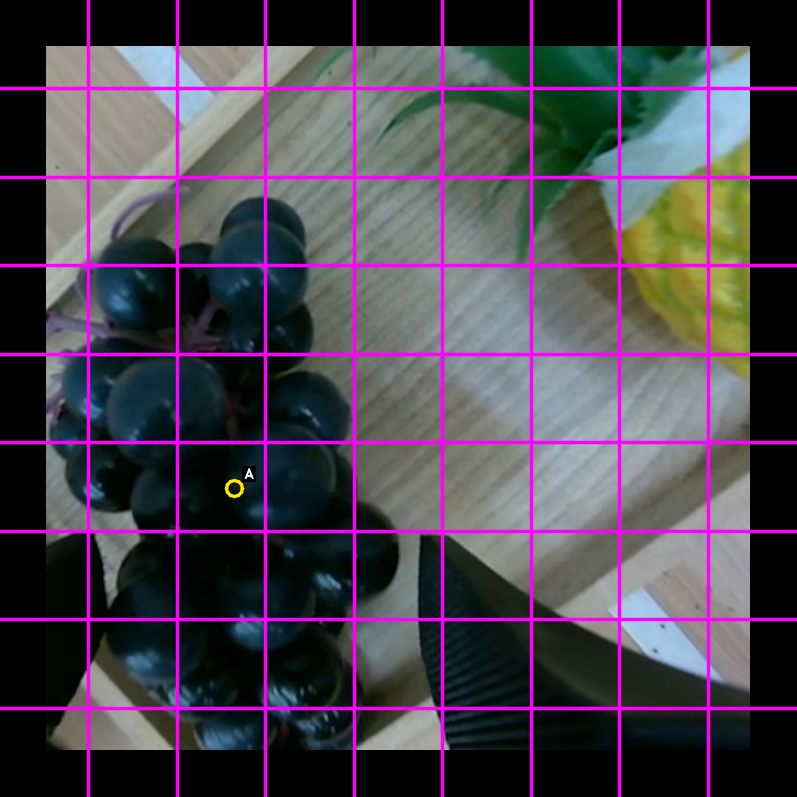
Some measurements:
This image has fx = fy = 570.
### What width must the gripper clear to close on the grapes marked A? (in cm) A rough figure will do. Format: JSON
{"result_cm": 2}

